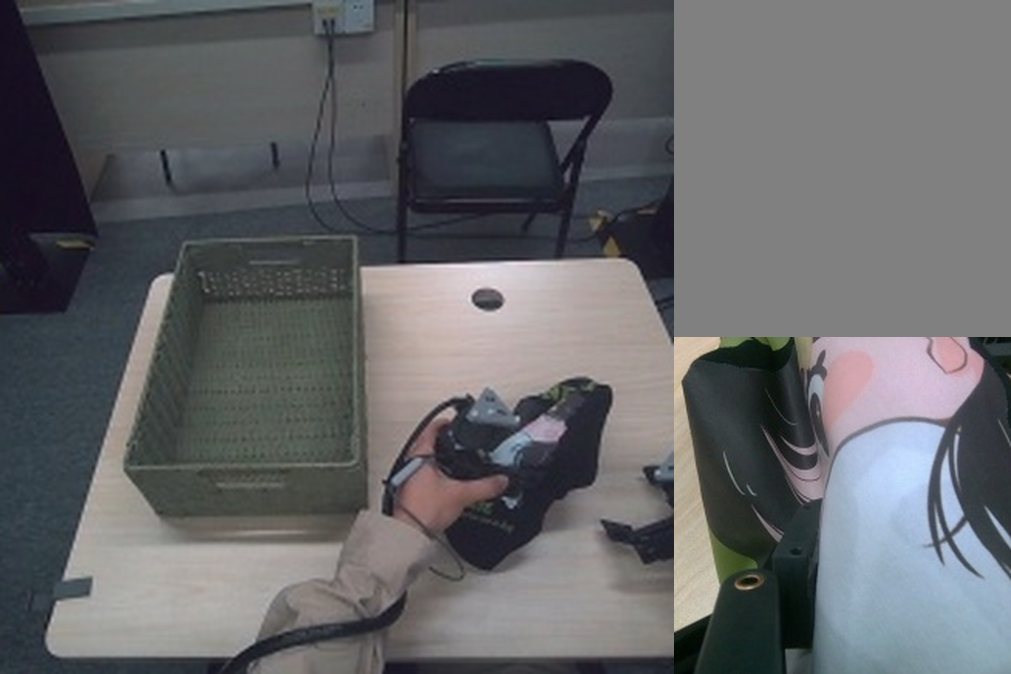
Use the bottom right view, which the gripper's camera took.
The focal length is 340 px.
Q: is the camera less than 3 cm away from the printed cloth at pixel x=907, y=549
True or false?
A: false
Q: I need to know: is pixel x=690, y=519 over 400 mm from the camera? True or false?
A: false
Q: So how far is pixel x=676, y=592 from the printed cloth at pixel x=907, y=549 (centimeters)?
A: 13.1 cm
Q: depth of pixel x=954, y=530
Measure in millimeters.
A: 58 mm
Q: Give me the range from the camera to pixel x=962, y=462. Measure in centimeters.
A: 6.0 cm
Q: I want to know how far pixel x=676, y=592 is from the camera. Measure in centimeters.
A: 15.2 cm
